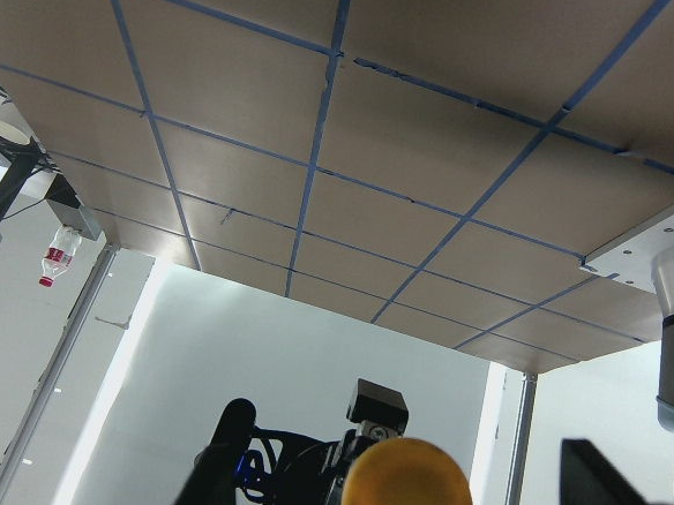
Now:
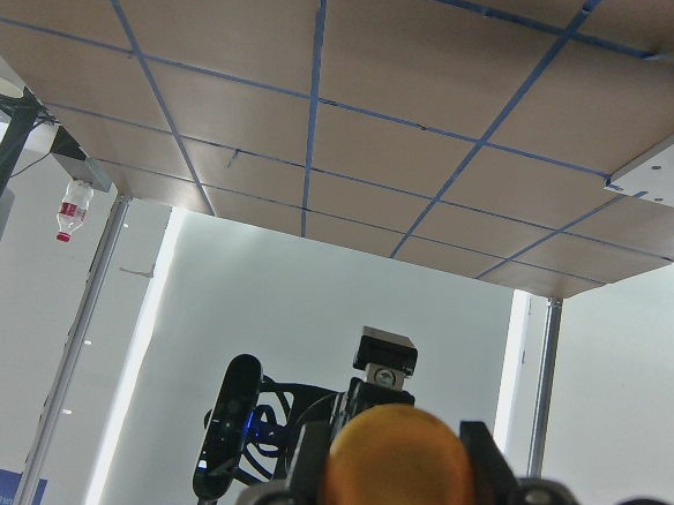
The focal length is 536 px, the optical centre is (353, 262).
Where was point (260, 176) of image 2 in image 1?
[251, 235]
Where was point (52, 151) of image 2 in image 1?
[47, 197]
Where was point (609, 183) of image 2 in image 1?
[584, 264]
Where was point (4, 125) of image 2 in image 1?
[2, 169]
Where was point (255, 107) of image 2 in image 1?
[255, 171]
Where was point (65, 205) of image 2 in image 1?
[51, 250]
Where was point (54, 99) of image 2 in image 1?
[60, 149]
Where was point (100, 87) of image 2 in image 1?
[107, 141]
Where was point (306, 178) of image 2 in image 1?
[296, 240]
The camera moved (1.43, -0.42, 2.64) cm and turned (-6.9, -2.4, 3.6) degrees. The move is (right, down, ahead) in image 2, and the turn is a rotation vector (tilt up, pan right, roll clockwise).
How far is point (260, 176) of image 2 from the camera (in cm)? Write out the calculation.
Match in image 1: (251, 235)
Lens distortion: small
With the camera's turn undone = (251, 235) rotated by (6.9, 2.4, -3.6) degrees = (269, 176)
Shift in x = 269 − 260 = 9 px, too small to triangulate
Depth by eye ≈ 106.2 cm
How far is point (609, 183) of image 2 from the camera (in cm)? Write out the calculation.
Match in image 1: (584, 264)
Lens distortion: small
With the camera's turn undone = (584, 264) rotated by (6.9, 2.4, -3.6) degrees = (611, 183)
Shift in x = 611 − 609 = 2 px, too small to triangulate
Depth by eye ≈ 77.2 cm
